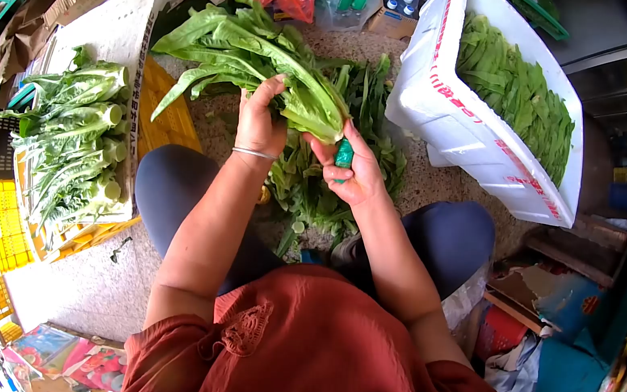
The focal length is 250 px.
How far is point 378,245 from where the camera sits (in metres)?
0.339

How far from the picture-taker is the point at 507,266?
0.778 metres

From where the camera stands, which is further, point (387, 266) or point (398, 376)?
point (387, 266)

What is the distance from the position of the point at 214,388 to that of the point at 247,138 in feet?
0.844

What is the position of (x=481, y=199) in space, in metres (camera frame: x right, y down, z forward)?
(0.672, 0.007, 0.830)

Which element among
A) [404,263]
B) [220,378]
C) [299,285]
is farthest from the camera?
[404,263]

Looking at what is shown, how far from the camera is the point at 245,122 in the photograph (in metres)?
0.272

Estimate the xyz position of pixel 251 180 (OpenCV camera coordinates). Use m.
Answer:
(-0.074, -0.019, 0.291)

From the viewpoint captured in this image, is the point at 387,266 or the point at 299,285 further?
the point at 387,266

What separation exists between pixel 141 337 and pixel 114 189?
25.1cm

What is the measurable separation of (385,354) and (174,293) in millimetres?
230

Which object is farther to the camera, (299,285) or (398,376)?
(299,285)

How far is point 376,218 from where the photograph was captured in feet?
1.120

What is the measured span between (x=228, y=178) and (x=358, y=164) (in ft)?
0.572

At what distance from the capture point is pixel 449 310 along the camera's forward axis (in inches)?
27.78

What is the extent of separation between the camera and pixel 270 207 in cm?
71.2

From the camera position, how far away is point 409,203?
788 millimetres

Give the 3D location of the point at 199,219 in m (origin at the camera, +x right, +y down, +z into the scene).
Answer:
(-0.133, 0.027, 0.270)

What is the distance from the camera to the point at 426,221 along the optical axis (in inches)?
15.56

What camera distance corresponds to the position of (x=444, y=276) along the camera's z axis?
13.14 inches

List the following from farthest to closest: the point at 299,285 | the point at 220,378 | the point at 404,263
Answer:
1. the point at 404,263
2. the point at 299,285
3. the point at 220,378

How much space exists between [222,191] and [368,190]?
19.4cm

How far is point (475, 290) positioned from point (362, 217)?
0.737 metres
